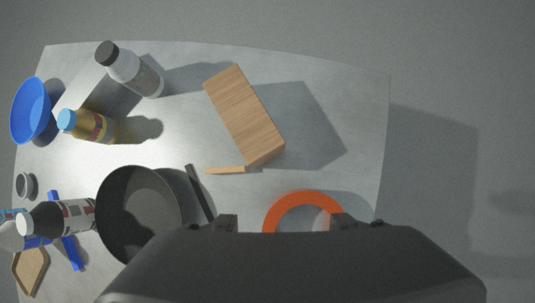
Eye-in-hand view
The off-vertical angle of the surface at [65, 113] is 89°.
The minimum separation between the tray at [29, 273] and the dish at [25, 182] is 6.3 centimeters.
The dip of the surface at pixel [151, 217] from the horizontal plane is 0°.
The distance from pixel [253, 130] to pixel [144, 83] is 17.9 centimeters.
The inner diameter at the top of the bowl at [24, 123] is 13.8 centimeters.
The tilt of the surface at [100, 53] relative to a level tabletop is 0°.
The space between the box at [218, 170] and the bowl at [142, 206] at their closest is 4.7 centimeters.
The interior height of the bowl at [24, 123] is 4.4 centimeters.
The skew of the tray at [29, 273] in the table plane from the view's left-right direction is 48°.
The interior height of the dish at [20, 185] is 2.3 centimeters.
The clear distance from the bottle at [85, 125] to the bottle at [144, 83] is 6.3 centimeters.
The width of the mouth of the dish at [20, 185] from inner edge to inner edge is 5.0 centimeters.
